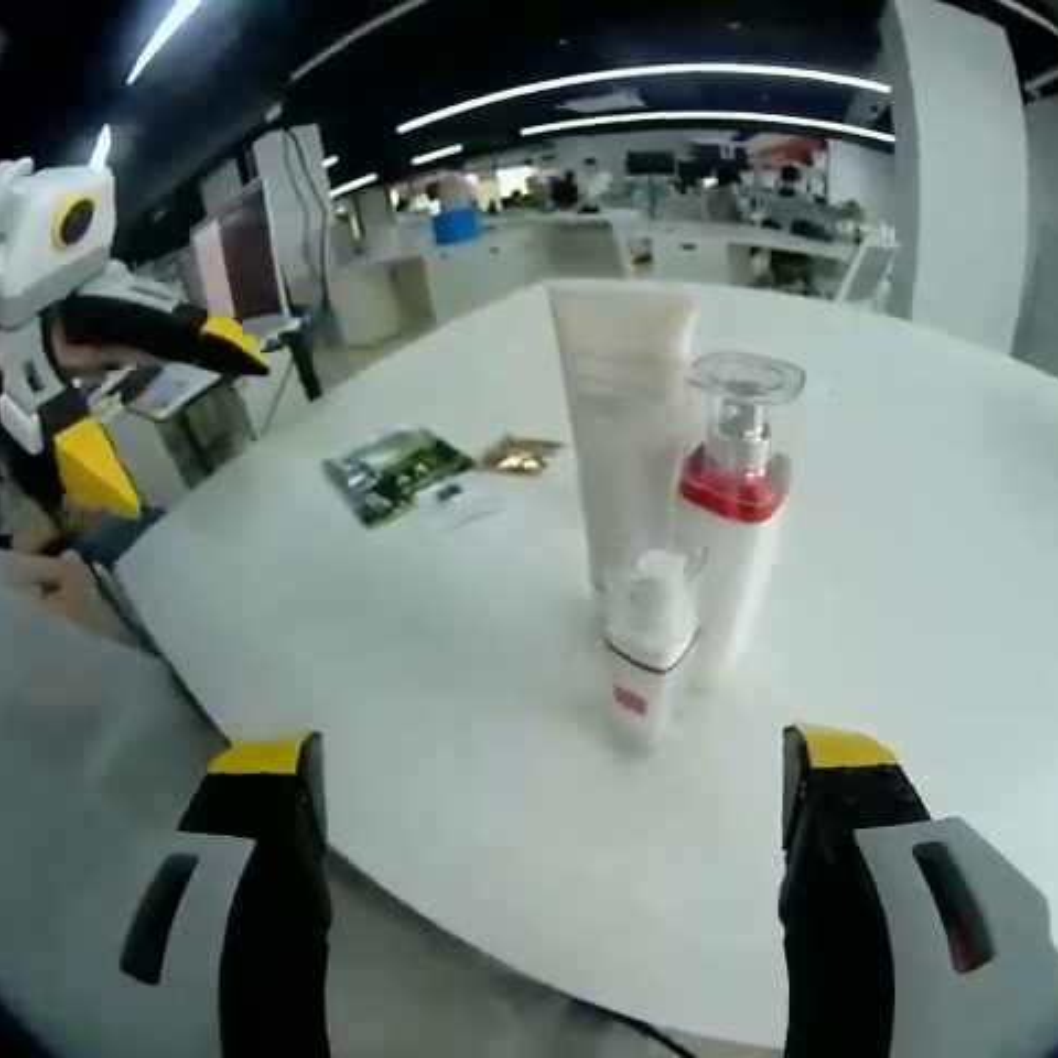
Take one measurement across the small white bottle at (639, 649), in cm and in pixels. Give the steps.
Actual size ≈ 3.1 cm
Opposite edges: (606, 651), (690, 648)
Size in the image = √((690 − 606)² + (651 − 648)²) = 84 px
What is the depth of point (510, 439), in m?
0.46
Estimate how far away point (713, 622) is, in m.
0.19
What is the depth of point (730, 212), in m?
3.35
